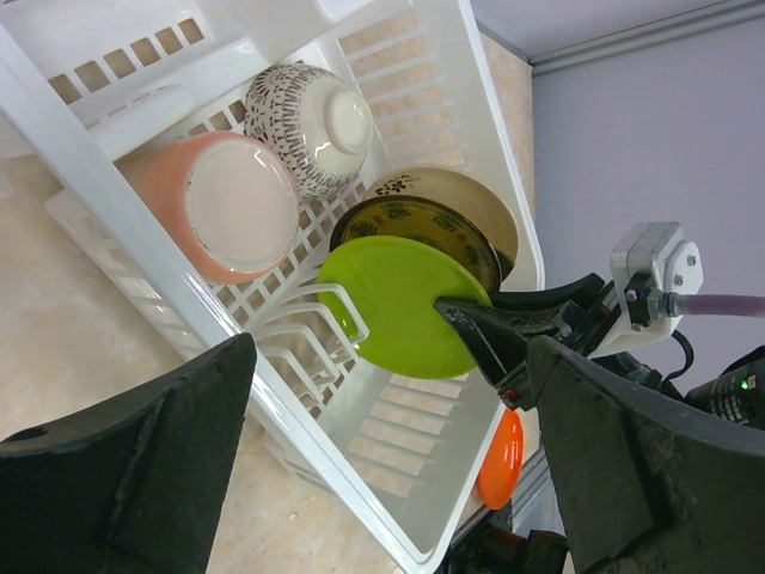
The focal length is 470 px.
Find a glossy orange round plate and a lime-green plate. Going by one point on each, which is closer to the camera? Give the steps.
Glossy orange round plate: pixel (500, 471), depth ≈ 72.1 cm
Lime-green plate: pixel (395, 278), depth ≈ 36.3 cm
Depths: 36.3 < 72.1
Closer to the camera: lime-green plate
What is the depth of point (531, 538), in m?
0.648
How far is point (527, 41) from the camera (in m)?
0.771
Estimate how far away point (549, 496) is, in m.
0.923
